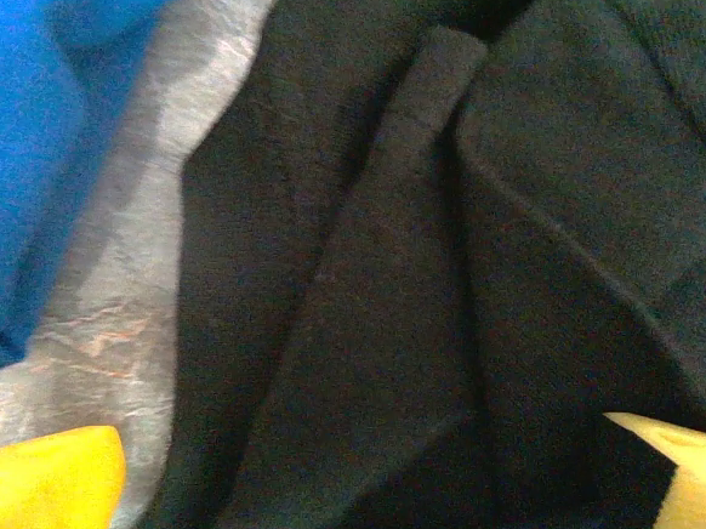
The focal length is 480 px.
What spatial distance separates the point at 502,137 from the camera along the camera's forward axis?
0.325ft

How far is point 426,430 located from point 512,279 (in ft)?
0.117

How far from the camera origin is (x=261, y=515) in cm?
9.3

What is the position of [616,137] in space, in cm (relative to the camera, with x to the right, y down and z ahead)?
(5.8, -2.8, 10.4)

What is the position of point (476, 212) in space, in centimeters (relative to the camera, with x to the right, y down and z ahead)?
(2.5, -1.0, 9.6)

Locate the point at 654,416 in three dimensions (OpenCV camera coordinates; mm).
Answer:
(62, 31, 97)

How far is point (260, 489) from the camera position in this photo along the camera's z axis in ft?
0.306

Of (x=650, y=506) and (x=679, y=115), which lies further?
(x=679, y=115)

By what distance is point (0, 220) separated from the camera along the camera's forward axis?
0.071 metres

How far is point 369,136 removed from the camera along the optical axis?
96 mm

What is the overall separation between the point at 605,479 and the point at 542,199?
57 millimetres

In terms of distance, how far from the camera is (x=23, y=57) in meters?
0.065

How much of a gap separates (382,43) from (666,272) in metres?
0.078

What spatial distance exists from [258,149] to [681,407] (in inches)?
3.91

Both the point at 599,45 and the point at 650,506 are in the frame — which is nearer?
the point at 650,506

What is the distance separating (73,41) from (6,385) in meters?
0.070

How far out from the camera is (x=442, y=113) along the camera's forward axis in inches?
3.75

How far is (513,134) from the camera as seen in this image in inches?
3.92

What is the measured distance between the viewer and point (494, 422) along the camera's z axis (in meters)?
0.099

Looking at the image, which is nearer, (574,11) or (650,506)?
(650,506)

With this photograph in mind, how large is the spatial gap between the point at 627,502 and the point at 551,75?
3.35 inches
